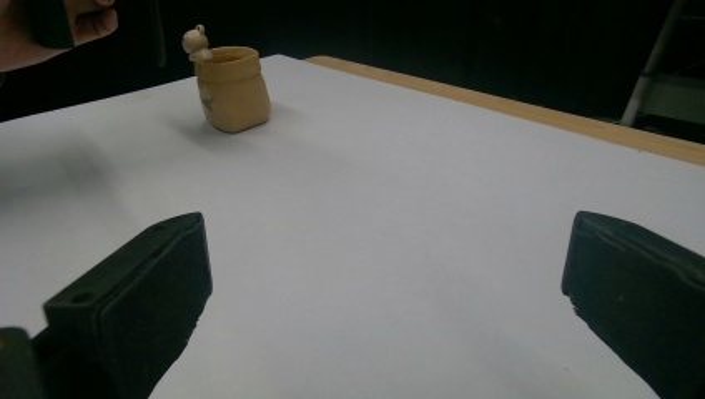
Who is nearer to the camera, the surface at (614, 100) or the surface at (431, 180)? -> surface at (431, 180)
What's the extra depth of the surface at (78, 211) beyond the surface at (64, 268)? Report lengths in centimetres. Just the number. -> 5.3
Is the surface at (251, 65) at a shallower depth than the surface at (195, 364)? Reply YES or NO. -> NO
At what distance from the camera does the surface at (391, 221) appear? Report lengths in centimetres. Just the number. -> 27.2
Calculate the distance from the surface at (391, 221) to the surface at (431, 180). Report lengths in centimetres. Just the number. -> 6.7
